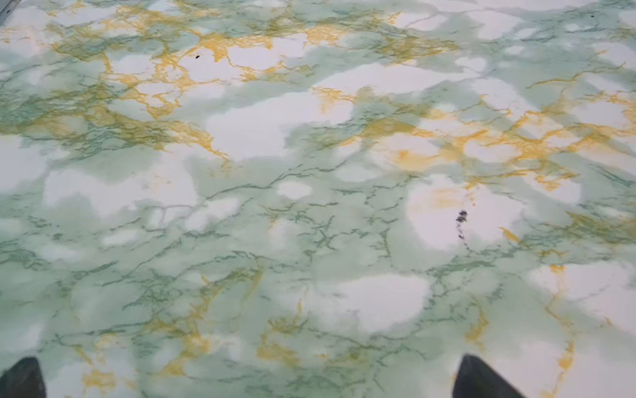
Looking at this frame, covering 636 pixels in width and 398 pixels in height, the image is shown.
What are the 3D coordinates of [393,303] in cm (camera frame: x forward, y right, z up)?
(20.5, 3.2, -4.2)

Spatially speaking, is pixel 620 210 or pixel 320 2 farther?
pixel 320 2

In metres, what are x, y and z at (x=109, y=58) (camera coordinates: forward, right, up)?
(0.284, -0.157, 0.099)

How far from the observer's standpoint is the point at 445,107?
283mm

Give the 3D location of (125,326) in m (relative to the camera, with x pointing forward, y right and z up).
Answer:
(0.182, -0.086, -0.053)

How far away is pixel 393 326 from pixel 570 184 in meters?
0.130

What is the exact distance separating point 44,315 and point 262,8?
264 millimetres

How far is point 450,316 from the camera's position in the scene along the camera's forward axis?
8.07 inches

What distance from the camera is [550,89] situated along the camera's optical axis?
30.1 cm

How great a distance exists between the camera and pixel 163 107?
0.854ft

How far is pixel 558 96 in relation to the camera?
29.7 centimetres

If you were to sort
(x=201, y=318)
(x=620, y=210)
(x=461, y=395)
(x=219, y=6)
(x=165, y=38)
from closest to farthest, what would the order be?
(x=461, y=395)
(x=201, y=318)
(x=620, y=210)
(x=165, y=38)
(x=219, y=6)

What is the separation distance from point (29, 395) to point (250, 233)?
0.441 ft

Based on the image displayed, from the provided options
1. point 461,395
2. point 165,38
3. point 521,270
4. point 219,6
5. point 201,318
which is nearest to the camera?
point 461,395

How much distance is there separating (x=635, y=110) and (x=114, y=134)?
12.81 inches

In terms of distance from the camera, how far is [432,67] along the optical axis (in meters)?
0.304

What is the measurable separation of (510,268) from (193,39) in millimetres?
249

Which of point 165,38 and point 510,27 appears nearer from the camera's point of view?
point 165,38

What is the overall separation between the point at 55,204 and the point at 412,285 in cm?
18.6

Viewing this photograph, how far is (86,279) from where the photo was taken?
0.625 ft

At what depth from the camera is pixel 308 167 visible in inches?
9.57

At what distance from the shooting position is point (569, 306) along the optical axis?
21.5 cm

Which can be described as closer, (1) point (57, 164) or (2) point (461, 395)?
(2) point (461, 395)
